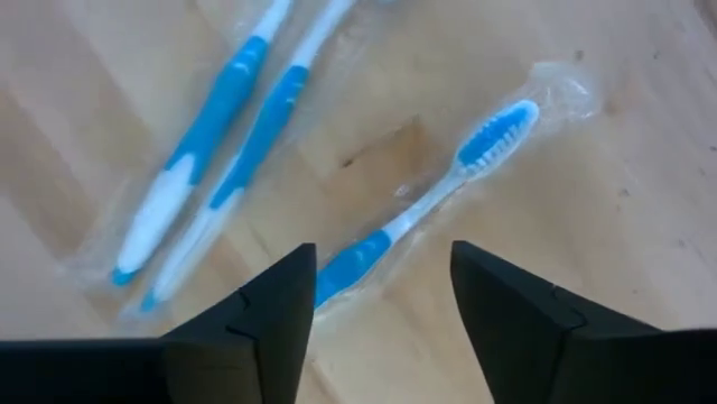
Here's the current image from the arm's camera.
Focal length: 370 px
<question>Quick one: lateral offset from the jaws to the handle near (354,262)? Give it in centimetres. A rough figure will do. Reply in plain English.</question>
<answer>To line the gripper up with the handle near (354,262), it needs to move 1 cm to the left.</answer>
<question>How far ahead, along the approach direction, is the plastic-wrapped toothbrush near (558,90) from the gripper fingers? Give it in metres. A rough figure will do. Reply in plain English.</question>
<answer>In the gripper's forward direction, the gap from the tips to the plastic-wrapped toothbrush near (558,90) measures 0.03 m.</answer>
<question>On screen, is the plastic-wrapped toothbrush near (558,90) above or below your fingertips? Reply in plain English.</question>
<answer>In the frame, the plastic-wrapped toothbrush near (558,90) is above the fingertips.</answer>
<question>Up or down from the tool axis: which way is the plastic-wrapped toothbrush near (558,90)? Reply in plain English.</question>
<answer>In the gripper frame, the vertical direction toward the plastic-wrapped toothbrush near (558,90) is up.</answer>
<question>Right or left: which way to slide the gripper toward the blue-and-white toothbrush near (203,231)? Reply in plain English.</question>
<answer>The blue-and-white toothbrush near (203,231) lies to the gripper's left.</answer>
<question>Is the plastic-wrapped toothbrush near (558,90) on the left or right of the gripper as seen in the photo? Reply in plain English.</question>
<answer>Aligning the TCP with the plastic-wrapped toothbrush near (558,90) requires a shift to the right.</answer>
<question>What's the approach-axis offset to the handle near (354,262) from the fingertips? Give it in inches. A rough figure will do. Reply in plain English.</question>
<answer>In the gripper's forward direction, the gap from the tips to the handle near (354,262) measures 1 in.</answer>
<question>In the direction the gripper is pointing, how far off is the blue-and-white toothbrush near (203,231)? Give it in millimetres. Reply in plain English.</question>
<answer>To be level with the blue-and-white toothbrush near (203,231), the gripper must still advance 34 mm.</answer>
